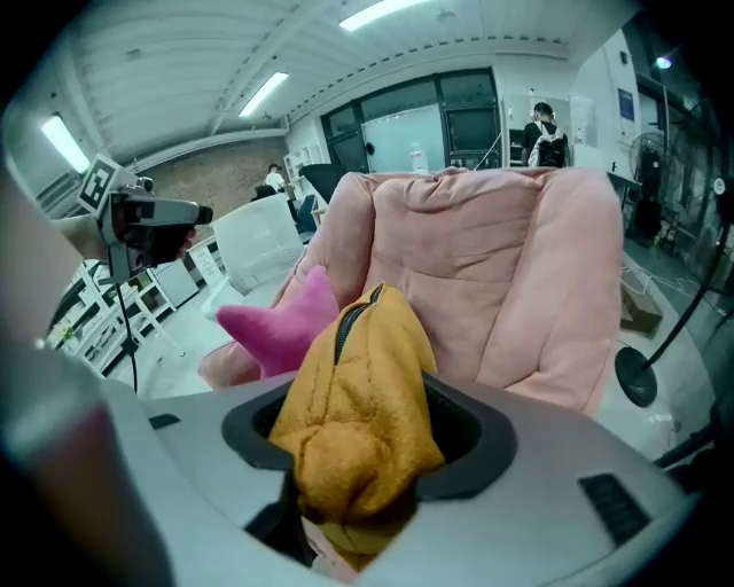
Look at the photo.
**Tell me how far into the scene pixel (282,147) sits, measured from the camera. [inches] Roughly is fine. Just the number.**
134

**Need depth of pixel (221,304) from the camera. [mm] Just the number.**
690

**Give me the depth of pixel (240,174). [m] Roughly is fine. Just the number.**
2.87

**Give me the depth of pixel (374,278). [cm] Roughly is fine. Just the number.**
45

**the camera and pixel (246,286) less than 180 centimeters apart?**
yes

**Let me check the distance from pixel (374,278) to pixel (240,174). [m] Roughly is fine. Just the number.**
4.45

